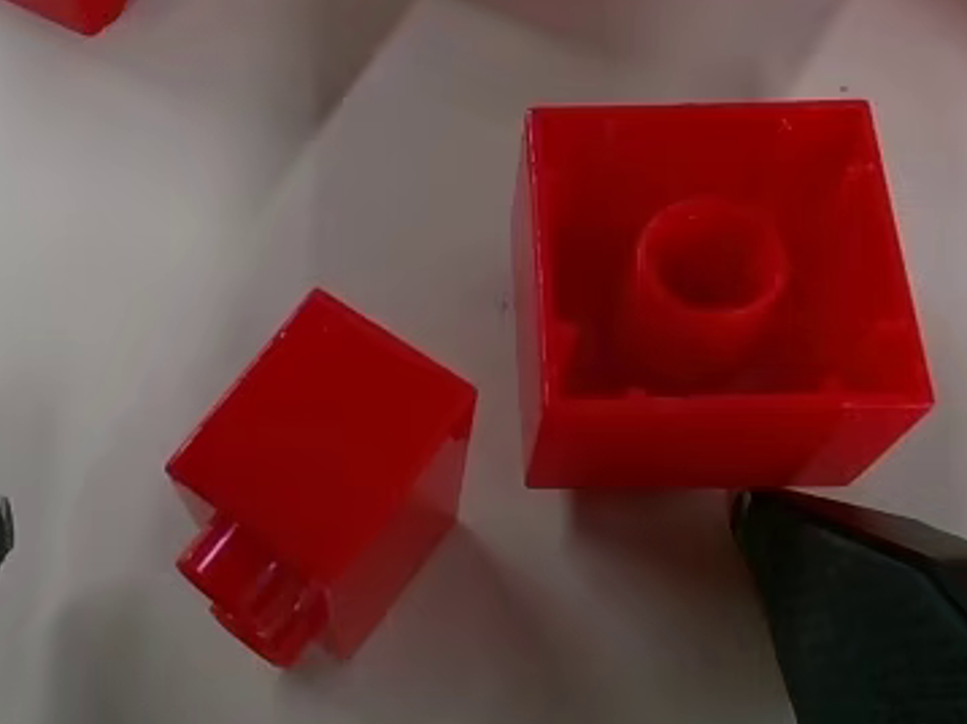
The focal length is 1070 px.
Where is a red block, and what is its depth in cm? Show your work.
Position in the image: (322, 476)
Edges: (217, 615), (419, 355)
Span in the image = √((419 − 217)² + (615 − 355)²) = 329 px
True span ≈ 2.8 cm
Distance from the camera = focal length × true span / span in the image = 1070 × 2.8 / 329 = 9.1 cm
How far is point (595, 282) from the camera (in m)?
0.102
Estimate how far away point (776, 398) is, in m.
0.086
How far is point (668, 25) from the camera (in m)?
0.130
